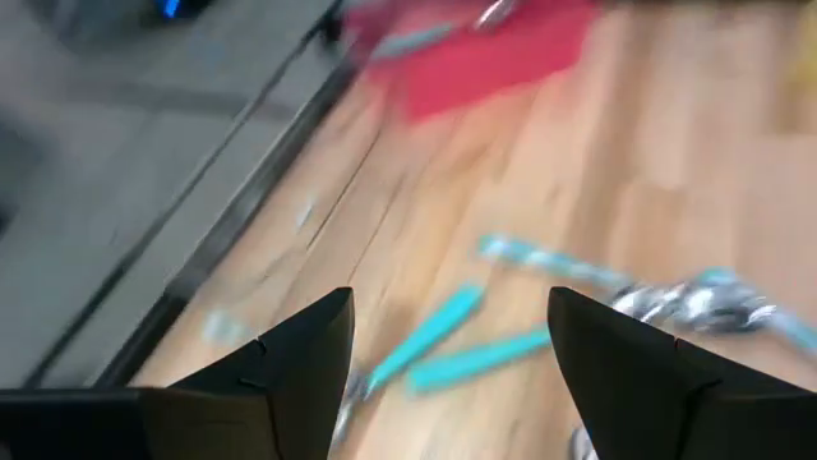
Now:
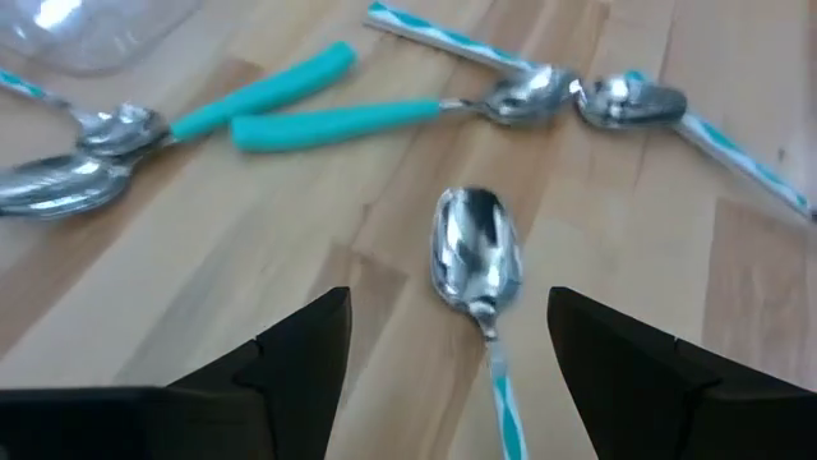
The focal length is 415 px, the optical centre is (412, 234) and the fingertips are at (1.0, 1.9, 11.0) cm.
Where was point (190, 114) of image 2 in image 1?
[377, 367]
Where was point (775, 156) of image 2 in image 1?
out of view
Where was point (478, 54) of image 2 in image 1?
[576, 271]
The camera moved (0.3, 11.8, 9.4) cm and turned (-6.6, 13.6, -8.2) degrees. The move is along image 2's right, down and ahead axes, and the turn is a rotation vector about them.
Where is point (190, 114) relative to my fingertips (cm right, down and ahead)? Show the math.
Match in image 1: (377, 367)
Lens distortion: small
Corrected for the turn = (377, 367) rotated by (6.6, -13.6, 8.2) degrees = (261, 308)
Shift in y = 308 - 114 = 194 px
Pixels from centre = 308 - 234 = 74 px
Depth = (focal length * move down - pixels from centre * move ahead) / shift = (415 * 11.8 - 74 * 9.4) / 194 = (4897 - 695.6) / 194 = 4201.4 / 194 = 21.7 cm
Right of the camera: about -11.8 cm
Down from the camera: about -6.3 cm
From the fingertips = (right, down, depth) - fingertips = (-11.8, -6.3, 21.7) - (1.0, 1.9, 11.0) = (-12.8, -8.2, 10.7) cm
Between the fingers? no
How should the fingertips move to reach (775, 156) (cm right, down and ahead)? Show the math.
Match in image 1: out of view, so can't triangulate
Estimated depth: about 23.8 cm
Right of the camera: about 21.1 cm
Down from the camera: about -4.5 cm
From the fingertips = (right, down, depth) - fingertips = (21.1, -4.5, 23.8) - (1.0, 1.9, 11.0) = (20.1, -6.4, 12.8) cm
Between the fingers? no
